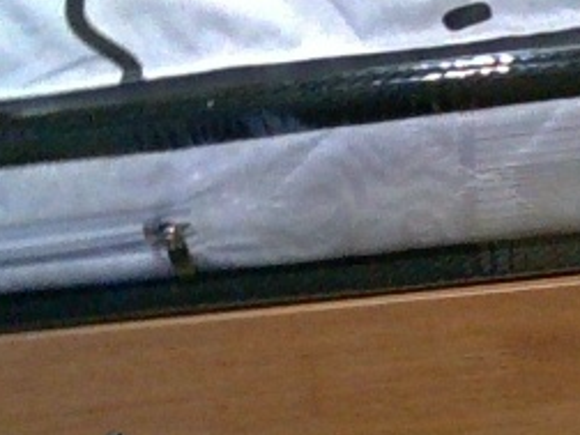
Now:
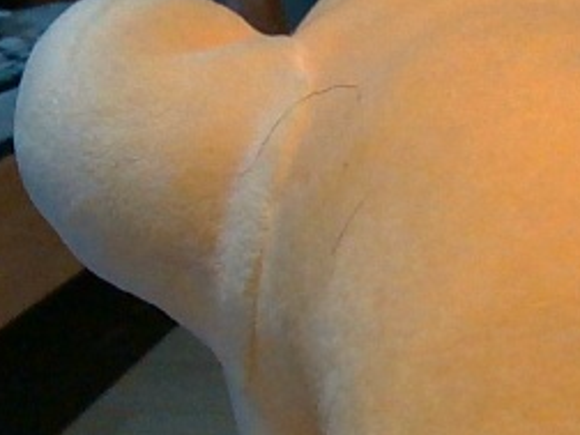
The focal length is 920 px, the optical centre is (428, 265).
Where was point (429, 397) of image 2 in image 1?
moved
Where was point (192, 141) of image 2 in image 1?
out of view
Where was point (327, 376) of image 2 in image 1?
moved
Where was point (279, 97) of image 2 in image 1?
out of view
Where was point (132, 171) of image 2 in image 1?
out of view
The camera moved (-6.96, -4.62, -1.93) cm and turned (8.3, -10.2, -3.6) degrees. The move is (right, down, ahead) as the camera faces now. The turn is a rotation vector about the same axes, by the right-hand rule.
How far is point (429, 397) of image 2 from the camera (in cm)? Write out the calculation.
Match in image 1: it moved, so can't triangulate
Depth by eye ≈ 6.2 cm
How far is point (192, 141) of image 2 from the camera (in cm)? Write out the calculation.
Match in image 1: out of view, so can't triangulate
Depth by eye ≈ 11.0 cm
